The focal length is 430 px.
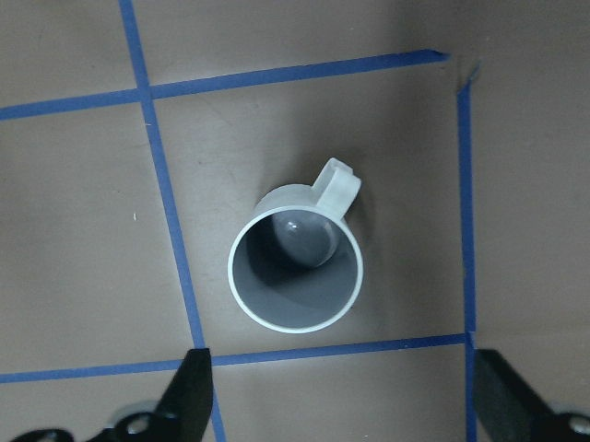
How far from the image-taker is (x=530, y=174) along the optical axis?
0.336 meters

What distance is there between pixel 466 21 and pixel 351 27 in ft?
0.268

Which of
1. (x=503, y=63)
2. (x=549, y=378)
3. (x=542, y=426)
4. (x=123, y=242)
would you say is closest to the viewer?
(x=542, y=426)

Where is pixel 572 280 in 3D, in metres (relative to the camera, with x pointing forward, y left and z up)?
(0.361, -0.227, -0.051)

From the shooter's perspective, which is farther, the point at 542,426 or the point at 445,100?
the point at 445,100

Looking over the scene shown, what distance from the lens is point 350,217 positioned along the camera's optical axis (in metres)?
0.350

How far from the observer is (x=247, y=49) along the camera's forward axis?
12.32 inches

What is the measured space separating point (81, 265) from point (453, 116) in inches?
12.84

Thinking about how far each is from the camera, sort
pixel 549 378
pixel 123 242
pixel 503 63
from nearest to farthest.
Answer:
pixel 503 63 < pixel 123 242 < pixel 549 378

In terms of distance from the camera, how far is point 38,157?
0.339 m

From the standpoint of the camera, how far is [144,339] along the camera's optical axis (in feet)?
1.268

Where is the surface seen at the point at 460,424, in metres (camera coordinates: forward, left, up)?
(0.405, -0.148, -0.193)

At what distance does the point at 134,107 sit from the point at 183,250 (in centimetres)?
12.0

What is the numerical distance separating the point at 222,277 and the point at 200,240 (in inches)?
1.46

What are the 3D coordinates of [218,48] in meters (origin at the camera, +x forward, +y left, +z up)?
(0.313, 0.061, 0.125)

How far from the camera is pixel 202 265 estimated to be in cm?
36.5

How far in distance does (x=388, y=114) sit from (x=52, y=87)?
0.834 ft

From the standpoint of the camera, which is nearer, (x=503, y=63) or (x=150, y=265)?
(x=503, y=63)

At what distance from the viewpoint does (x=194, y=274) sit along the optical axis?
0.367 metres

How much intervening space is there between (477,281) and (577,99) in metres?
0.159

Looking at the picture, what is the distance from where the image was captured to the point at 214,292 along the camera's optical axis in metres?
0.372

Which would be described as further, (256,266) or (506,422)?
(256,266)

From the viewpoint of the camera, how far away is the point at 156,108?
32.7cm
